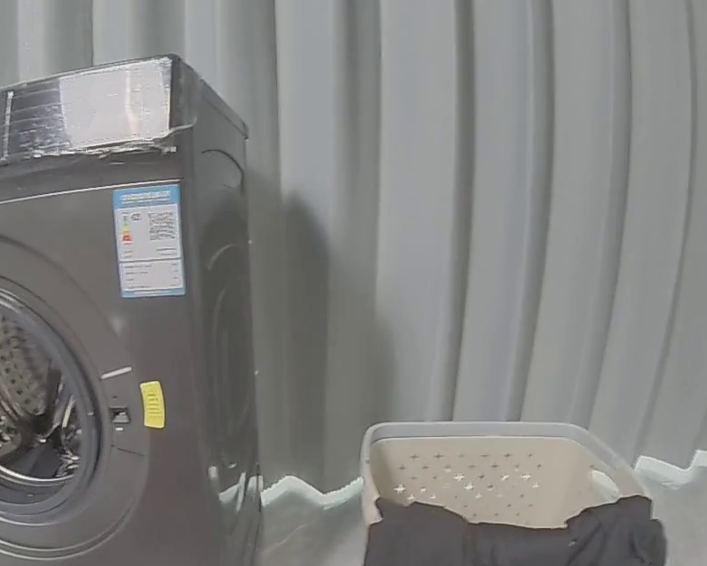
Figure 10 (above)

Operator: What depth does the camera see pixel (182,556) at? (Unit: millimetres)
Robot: 504
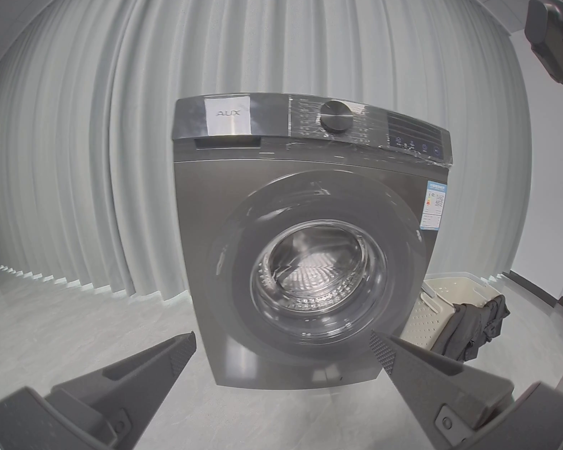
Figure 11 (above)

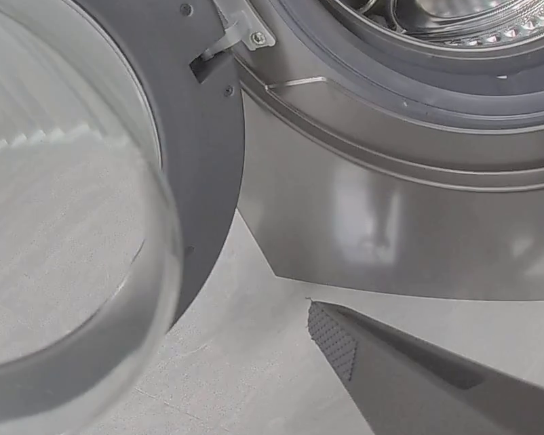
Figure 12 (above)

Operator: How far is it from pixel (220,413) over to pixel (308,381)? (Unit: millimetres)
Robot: 127
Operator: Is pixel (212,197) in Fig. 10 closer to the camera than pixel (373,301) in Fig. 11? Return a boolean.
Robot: false
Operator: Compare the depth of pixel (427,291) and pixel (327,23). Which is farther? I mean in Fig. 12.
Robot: pixel (427,291)
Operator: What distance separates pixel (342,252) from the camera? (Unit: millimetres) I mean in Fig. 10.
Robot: 991
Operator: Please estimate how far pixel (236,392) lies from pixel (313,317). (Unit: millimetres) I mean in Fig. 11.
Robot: 408
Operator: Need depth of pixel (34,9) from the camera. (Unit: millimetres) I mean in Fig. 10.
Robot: 849
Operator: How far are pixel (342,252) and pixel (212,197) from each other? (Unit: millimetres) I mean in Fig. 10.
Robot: 464
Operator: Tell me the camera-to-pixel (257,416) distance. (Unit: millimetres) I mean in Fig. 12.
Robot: 479
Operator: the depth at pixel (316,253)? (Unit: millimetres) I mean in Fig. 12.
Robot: 483
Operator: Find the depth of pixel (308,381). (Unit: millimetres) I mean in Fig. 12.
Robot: 492
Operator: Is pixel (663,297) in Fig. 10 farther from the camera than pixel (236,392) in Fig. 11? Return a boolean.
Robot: true
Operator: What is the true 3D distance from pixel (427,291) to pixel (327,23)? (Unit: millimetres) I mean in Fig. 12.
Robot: 376
